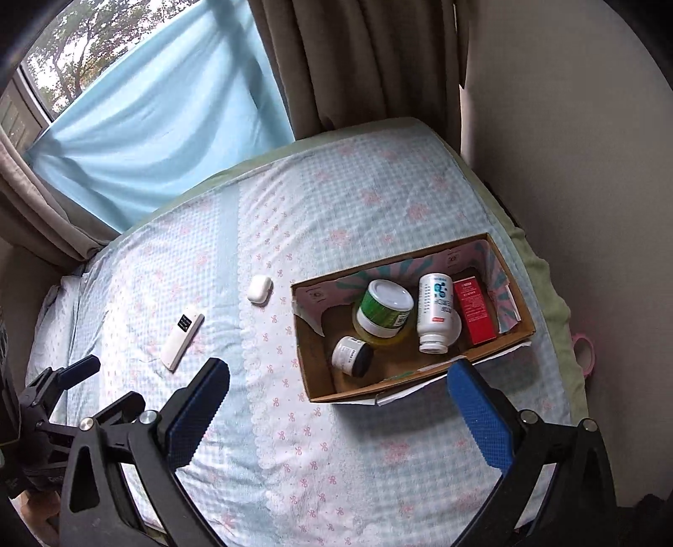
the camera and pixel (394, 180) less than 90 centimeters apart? Yes.
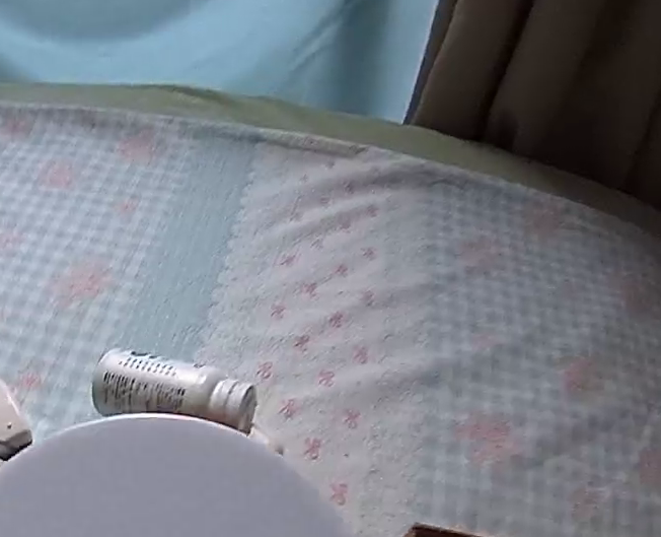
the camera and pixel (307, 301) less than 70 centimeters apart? Yes.
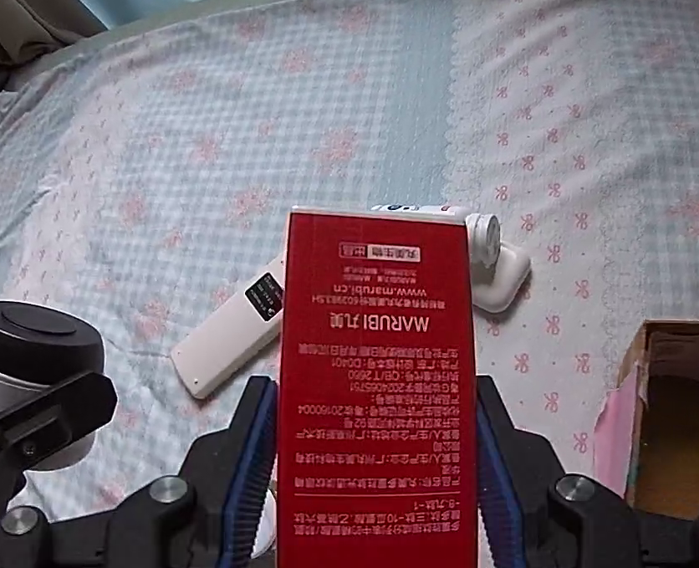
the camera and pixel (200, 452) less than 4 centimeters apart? No.
